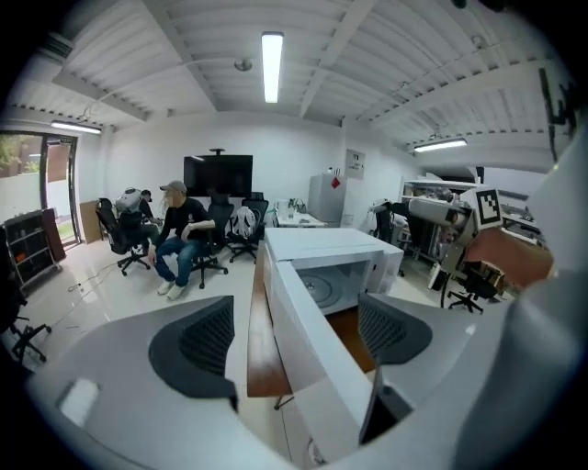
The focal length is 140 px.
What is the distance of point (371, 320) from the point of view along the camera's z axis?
0.219ft

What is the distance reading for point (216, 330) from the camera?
0.06m

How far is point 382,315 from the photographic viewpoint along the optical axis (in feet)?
0.19

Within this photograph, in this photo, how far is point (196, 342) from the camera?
0.145 ft

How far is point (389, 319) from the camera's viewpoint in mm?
54

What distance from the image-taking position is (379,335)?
58 millimetres

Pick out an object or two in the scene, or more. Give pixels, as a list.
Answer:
- round turntable plate [322,287]
